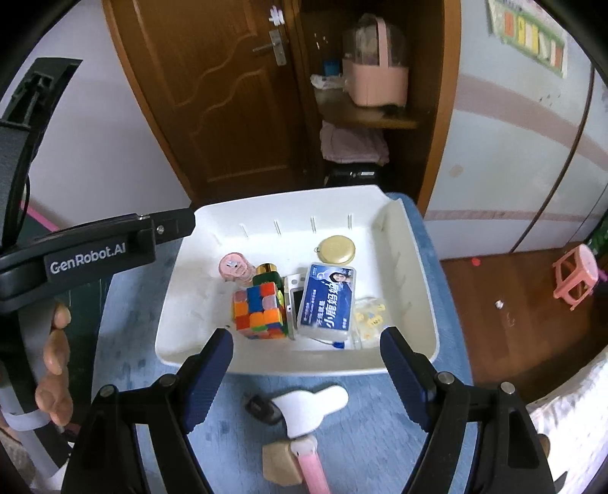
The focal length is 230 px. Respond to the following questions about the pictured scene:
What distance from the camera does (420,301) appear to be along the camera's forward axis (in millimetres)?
233

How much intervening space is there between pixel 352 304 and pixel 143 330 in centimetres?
34.8

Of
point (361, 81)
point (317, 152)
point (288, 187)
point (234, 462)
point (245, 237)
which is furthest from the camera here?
point (288, 187)

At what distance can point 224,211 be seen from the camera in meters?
0.342

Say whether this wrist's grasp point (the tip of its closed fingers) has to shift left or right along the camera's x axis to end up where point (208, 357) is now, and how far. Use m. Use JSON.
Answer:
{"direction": "left", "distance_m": 0.042}

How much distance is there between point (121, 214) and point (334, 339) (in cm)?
108.1

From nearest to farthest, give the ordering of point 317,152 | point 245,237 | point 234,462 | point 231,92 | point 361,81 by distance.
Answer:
point 234,462 < point 245,237 < point 361,81 < point 231,92 < point 317,152

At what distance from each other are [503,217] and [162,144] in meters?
1.798

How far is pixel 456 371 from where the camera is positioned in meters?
0.238

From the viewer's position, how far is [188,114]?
914 mm

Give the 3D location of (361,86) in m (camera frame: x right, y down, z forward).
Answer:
(0.156, -0.530, 0.523)

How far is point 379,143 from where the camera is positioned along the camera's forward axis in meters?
0.830

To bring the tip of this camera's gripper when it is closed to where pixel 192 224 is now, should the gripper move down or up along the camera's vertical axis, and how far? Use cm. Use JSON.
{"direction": "up", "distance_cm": 6.5}

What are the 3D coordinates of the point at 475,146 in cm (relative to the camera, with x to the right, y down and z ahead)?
(50.9, -36.8, 50.5)

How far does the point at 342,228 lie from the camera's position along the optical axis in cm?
37.6

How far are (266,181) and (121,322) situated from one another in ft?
3.949

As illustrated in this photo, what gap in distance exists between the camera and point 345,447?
0.215 m

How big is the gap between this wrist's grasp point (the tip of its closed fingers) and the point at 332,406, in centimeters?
15.9

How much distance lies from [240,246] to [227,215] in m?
0.063

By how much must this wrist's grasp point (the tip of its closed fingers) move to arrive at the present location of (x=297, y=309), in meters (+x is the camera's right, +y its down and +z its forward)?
(-0.014, 0.016, 0.162)

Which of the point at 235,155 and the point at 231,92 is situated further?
the point at 235,155

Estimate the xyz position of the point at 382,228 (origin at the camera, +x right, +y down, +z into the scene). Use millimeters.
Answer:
(119, -63, 362)

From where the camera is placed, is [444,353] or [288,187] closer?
[444,353]

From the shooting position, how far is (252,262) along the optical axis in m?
0.369

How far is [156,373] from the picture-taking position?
0.283 m

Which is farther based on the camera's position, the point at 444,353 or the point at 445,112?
the point at 445,112

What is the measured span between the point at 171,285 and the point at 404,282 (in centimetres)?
30.0
